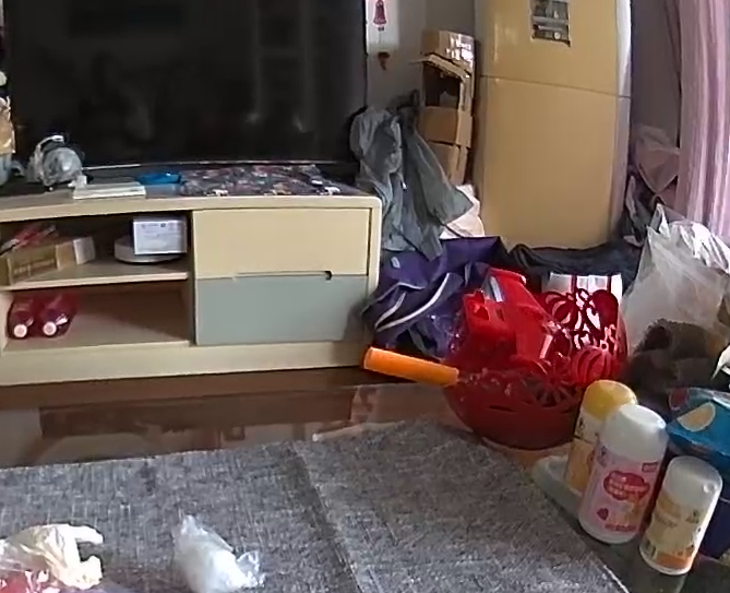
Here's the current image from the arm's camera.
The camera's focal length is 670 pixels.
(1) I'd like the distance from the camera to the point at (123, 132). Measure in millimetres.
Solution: Around 1837mm
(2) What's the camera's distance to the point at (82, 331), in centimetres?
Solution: Around 167.2cm
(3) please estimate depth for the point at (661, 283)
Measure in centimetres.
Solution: Around 74.7cm
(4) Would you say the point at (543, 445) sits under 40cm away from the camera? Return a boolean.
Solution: False
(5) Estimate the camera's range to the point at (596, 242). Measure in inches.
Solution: Around 77.0in
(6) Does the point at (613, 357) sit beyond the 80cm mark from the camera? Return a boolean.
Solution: False
